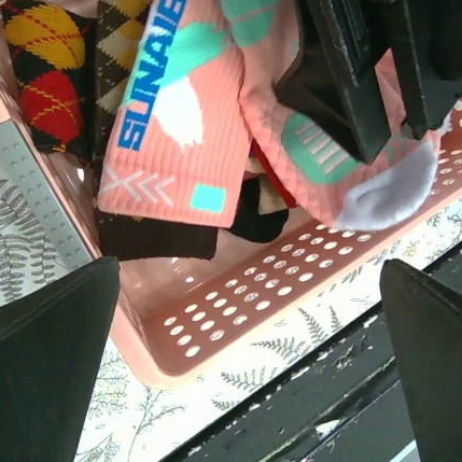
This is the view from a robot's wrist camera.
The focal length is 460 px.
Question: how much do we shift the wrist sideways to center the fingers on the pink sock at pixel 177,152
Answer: left by 0.040 m

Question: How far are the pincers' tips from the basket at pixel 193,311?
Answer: approx. 0.144 m

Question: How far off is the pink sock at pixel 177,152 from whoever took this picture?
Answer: approx. 0.244 m

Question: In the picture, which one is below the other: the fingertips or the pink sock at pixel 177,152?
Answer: the fingertips

